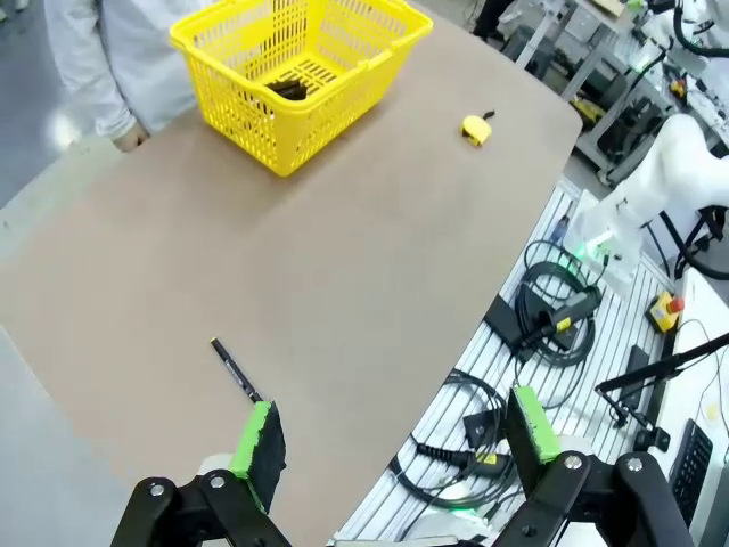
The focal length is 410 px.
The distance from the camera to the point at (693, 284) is 88.3 centimeters.
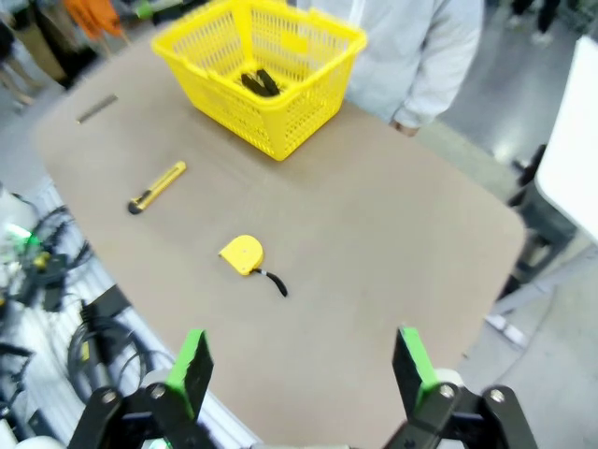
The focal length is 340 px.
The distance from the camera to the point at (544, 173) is 62.6 centimeters.
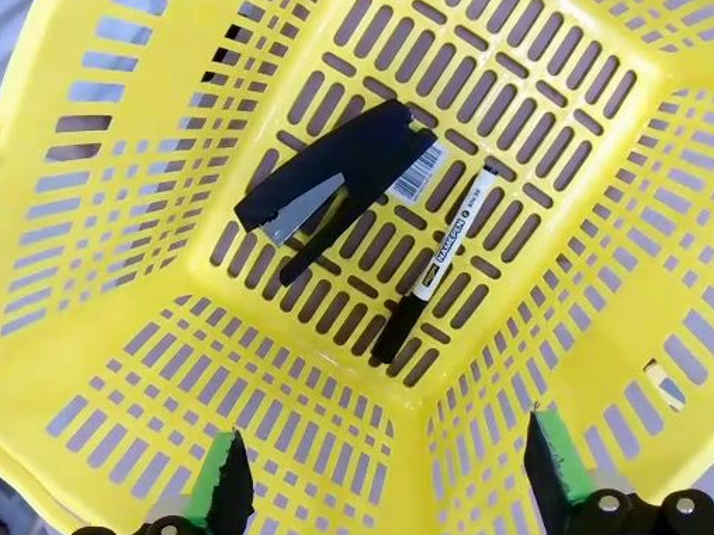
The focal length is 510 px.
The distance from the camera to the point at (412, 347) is 32.4 centimeters.
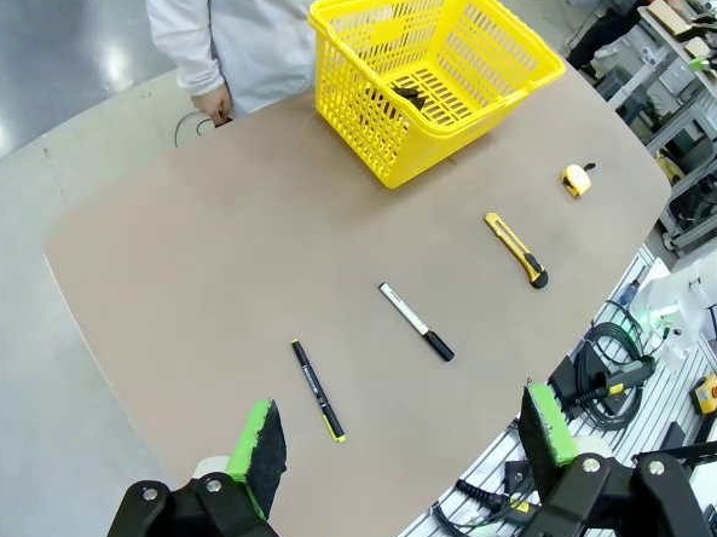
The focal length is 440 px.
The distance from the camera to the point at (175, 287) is 51.4 centimeters.
